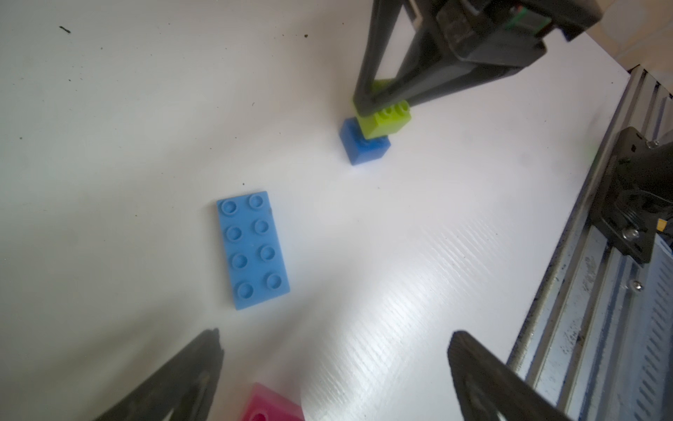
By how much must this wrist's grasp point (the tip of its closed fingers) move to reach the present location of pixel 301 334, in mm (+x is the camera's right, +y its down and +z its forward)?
(-22, 26, 57)

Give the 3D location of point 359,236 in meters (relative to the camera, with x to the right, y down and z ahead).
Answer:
(0.019, 0.020, 0.183)

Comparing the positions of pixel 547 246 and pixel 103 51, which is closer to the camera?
pixel 103 51

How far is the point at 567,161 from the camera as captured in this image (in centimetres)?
27.9

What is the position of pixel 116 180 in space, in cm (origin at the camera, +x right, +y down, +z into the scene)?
(-14.2, -1.7, 15.2)

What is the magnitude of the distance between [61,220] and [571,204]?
0.438 meters

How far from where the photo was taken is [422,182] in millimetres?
214

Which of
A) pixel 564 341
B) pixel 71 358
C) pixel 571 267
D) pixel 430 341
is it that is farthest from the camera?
pixel 571 267

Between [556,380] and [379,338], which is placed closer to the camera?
[379,338]

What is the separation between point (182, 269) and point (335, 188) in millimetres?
116

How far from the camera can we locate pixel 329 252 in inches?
6.82

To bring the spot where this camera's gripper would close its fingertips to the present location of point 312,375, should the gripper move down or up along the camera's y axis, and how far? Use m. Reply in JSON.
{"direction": "down", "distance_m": 0.047}

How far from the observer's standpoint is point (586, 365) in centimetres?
19.7

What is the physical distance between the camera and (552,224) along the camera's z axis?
0.791ft

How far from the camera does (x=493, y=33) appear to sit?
8.6 cm

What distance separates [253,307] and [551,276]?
26.5 centimetres

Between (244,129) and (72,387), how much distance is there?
169 mm

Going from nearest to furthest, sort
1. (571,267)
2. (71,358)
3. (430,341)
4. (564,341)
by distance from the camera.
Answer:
1. (71,358)
2. (430,341)
3. (564,341)
4. (571,267)

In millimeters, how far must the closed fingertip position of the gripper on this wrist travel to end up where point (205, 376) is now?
48

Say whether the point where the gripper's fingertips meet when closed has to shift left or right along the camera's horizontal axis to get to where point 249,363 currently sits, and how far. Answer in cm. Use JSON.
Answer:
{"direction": "left", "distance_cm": 5.2}

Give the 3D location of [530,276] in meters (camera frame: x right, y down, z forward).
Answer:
(0.177, 0.057, 0.213)

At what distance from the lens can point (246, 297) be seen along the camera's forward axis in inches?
5.24

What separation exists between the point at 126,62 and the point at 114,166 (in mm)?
82

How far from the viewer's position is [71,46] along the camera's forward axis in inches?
6.72

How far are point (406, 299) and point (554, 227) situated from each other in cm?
18.8

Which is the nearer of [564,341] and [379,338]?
[379,338]

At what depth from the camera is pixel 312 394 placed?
0.144 metres
